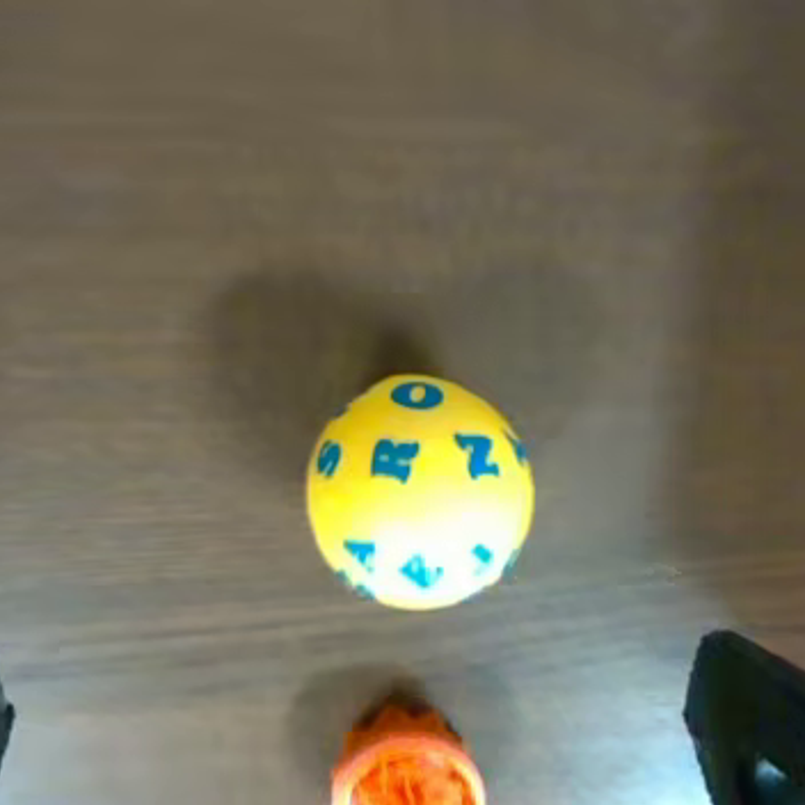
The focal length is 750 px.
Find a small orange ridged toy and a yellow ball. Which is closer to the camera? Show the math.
Small orange ridged toy: at (405, 776), depth ≈ 24.5 cm
Yellow ball: at (421, 488), depth ≈ 19.0 cm
Depths: 19.0 < 24.5
Answer: yellow ball
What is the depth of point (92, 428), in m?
0.25
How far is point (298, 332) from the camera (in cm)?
24.6
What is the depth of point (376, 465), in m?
0.19
